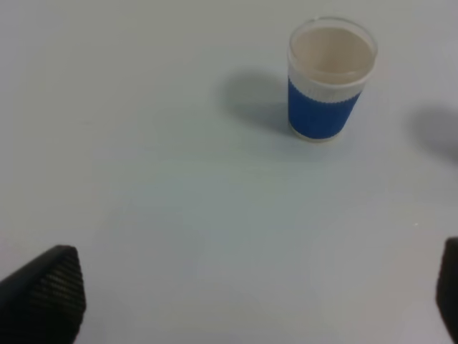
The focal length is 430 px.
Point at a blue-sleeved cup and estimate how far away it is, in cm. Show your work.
Location: (333, 50)
Endpoints: (332, 17), (332, 137)
Apparent size = 137 - 17 = 120 px
Real size ≈ 10.7 cm
Depth = focal length * real size / apparent size = 430 * 10.7 / 120 = 38.3 cm
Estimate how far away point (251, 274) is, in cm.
34.5
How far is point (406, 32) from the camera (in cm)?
49.5
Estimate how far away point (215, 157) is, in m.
0.405
